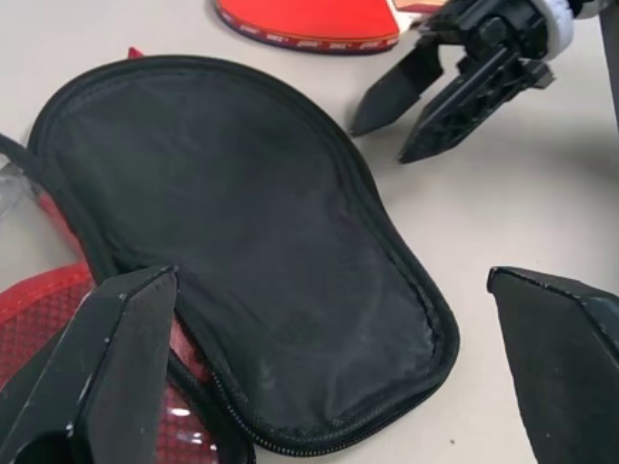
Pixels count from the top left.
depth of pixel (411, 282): 253 millimeters.
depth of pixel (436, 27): 309 millimeters.
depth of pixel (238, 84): 338 millimeters.
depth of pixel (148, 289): 86 millimeters.
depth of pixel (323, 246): 263 millimeters.
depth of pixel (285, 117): 323 millimeters.
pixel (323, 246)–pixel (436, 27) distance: 142 millimeters.
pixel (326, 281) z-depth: 251 millimeters.
